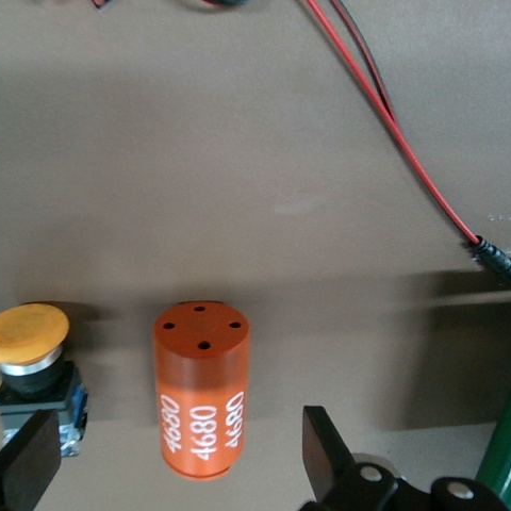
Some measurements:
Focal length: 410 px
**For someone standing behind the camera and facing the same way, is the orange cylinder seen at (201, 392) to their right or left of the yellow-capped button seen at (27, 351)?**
Right.

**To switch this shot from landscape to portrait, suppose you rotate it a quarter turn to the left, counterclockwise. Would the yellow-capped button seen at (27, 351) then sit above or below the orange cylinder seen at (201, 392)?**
Below.

